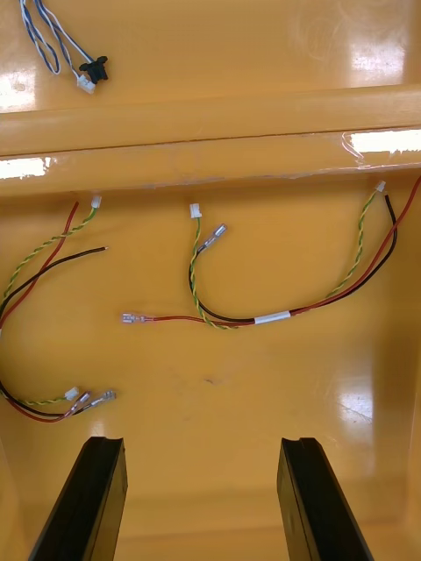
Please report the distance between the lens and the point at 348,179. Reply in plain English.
The photo places the point at 348,179 at a depth of 203 mm.

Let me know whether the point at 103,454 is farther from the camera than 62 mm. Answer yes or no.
Yes.

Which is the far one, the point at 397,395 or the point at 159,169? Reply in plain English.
Of the two, the point at 397,395 and the point at 159,169, the farther is the point at 397,395.

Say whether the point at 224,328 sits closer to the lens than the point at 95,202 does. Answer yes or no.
No.

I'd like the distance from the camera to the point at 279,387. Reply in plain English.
The depth of the point at 279,387 is 239 mm.

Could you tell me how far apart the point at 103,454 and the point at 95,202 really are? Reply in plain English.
The real-world distance between the point at 103,454 and the point at 95,202 is approximately 119 mm.

